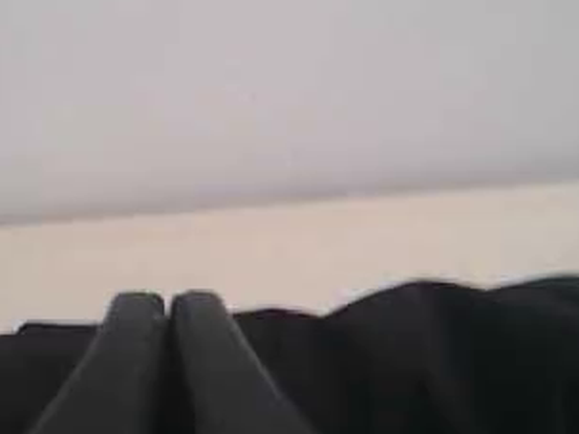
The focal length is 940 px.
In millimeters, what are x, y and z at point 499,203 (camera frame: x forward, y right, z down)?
(708, 149, -11)

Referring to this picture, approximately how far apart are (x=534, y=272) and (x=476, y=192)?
0.121 m

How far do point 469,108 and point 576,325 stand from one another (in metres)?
0.475

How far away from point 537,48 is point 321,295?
267 mm

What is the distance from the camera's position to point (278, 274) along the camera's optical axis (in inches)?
24.41

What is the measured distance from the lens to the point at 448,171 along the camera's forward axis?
75.6 cm

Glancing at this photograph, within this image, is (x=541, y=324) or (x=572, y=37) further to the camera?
(x=572, y=37)

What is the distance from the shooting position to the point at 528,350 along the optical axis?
273mm

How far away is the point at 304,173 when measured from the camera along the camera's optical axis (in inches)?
28.89

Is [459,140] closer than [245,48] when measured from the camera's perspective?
No

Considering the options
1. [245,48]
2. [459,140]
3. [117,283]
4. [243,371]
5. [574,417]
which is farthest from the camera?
[459,140]

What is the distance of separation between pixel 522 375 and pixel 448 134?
1.589ft

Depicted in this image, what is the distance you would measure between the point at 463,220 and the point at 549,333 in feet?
1.357

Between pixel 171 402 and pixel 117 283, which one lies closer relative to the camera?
pixel 171 402

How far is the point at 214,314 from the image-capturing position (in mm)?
110

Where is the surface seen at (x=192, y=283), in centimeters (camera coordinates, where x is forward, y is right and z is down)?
(60.8, -6.2, 4.3)

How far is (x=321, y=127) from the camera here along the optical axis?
2.355ft

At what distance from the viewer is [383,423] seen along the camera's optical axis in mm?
270

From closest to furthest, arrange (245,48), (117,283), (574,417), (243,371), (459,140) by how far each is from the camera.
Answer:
(243,371) → (574,417) → (117,283) → (245,48) → (459,140)

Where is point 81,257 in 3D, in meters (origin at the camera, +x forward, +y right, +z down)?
(0.639, -0.142, 0.028)

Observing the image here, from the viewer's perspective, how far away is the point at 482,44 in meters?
0.710

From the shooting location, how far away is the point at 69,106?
0.671m
